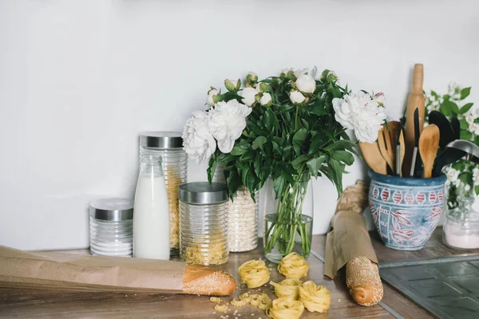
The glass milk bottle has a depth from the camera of 5.4 feet.
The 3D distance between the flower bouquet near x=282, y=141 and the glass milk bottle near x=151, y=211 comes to 1.0 feet.
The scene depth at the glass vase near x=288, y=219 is 5.7 feet.
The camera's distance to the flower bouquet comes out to 5.4 feet.
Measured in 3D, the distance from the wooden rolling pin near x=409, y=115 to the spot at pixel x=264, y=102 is 1.4 feet.
